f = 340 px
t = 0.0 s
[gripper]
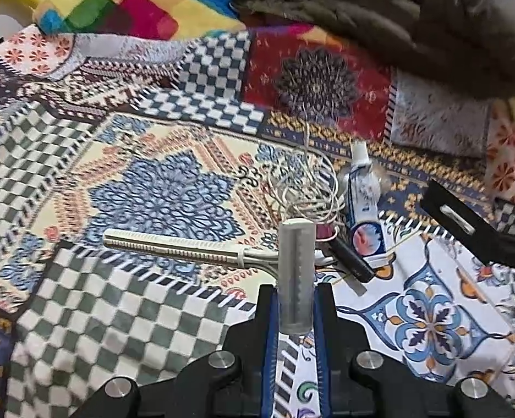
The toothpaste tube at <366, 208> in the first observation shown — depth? 25.8 cm or so.
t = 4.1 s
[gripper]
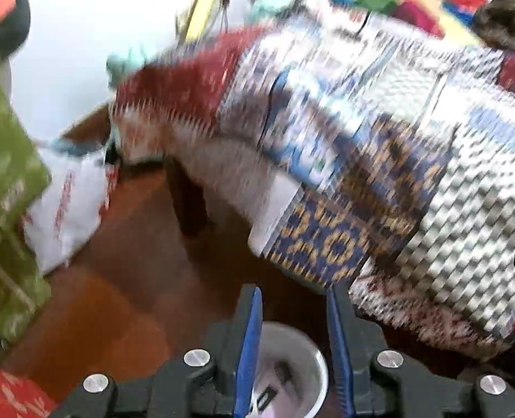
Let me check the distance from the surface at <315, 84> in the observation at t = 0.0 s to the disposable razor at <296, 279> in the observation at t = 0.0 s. About 38.6 cm, straight-line.
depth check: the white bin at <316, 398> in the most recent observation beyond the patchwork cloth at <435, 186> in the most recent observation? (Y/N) Y
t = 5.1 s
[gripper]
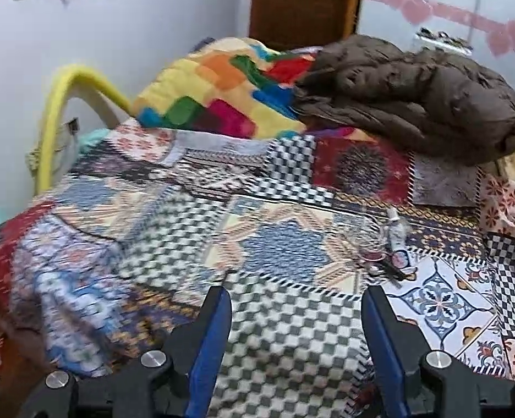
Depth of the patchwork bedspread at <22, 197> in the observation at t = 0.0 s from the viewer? Somewhere near 26.2 cm.
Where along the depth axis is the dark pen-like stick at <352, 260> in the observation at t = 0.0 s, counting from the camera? 24.2 cm.
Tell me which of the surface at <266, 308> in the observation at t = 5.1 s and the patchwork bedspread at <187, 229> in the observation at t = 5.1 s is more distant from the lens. That's the patchwork bedspread at <187, 229> in the observation at t = 5.1 s.
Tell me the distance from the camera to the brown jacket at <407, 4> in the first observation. I'd estimate 36.0 cm.
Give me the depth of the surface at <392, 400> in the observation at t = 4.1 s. I'd estimate 6.4 cm.
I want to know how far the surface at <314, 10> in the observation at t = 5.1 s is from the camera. Around 248.1 cm.
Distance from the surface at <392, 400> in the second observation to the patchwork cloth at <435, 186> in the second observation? About 36.9 cm apart.
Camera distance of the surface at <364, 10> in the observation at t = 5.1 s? Roughly 185.8 cm from the viewpoint.
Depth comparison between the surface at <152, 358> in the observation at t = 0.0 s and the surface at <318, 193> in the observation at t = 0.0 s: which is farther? The surface at <318, 193> in the observation at t = 0.0 s is further.
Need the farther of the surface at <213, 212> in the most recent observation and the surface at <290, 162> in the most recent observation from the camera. The surface at <290, 162> in the most recent observation.
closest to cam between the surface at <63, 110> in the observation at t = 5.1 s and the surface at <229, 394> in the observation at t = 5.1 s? the surface at <229, 394> in the observation at t = 5.1 s
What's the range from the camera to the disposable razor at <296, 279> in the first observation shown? Roughly 11.1 cm from the viewpoint.
